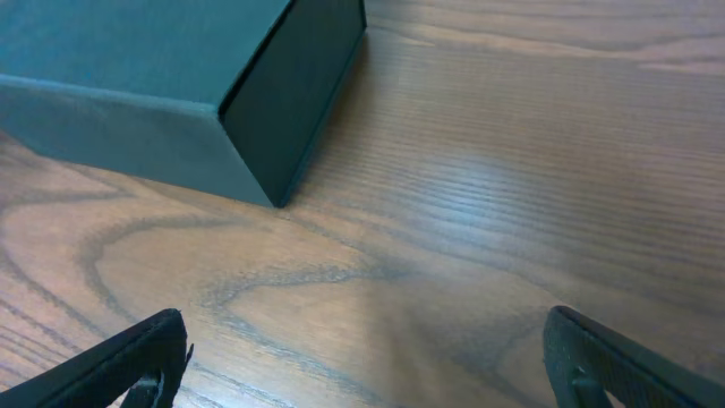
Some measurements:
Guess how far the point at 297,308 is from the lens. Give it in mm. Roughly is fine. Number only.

193

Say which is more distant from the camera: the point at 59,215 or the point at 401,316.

point at 59,215

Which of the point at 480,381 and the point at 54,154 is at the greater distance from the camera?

point at 54,154

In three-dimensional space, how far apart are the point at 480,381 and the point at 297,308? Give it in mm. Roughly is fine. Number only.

95

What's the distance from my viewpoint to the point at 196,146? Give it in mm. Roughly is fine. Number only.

179

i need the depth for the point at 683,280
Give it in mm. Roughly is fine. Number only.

176

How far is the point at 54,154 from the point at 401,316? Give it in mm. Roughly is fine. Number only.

267

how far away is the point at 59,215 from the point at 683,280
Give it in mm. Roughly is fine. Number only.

367

